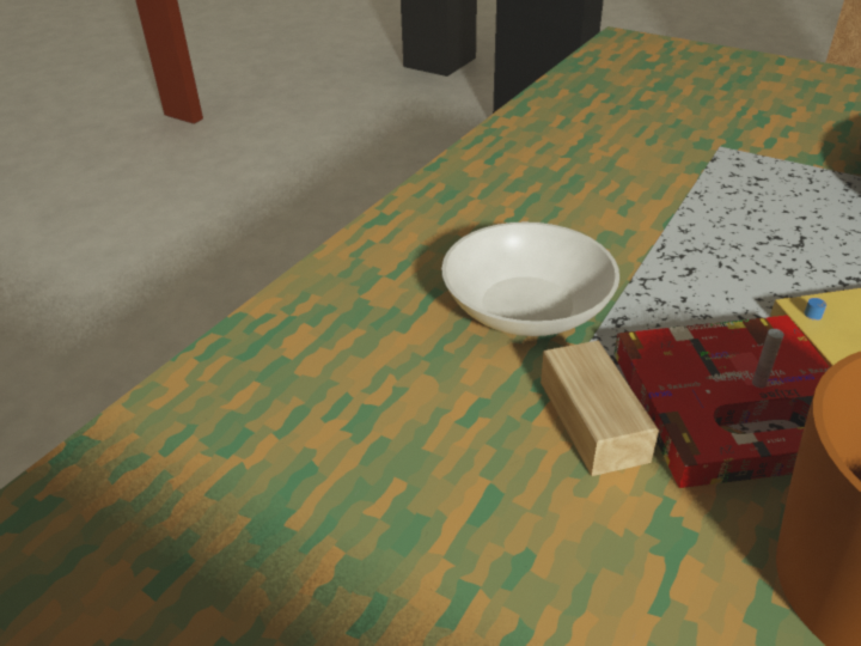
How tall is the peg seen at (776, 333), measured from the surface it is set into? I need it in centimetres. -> 4.1
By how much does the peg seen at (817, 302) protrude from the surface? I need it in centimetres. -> 1.1
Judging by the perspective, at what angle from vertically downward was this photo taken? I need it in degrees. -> 51
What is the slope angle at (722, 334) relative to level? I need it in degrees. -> 0
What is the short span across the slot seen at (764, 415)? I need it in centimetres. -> 2.5
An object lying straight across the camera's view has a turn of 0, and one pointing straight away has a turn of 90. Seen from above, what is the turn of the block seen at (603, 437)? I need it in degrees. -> 75
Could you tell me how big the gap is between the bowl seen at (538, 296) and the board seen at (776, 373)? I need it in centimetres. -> 2.0
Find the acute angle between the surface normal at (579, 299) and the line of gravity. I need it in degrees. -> 34
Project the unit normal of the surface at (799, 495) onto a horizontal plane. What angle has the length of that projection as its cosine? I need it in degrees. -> 6
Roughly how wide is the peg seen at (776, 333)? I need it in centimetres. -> 0.9
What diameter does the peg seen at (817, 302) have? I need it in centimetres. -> 1.2
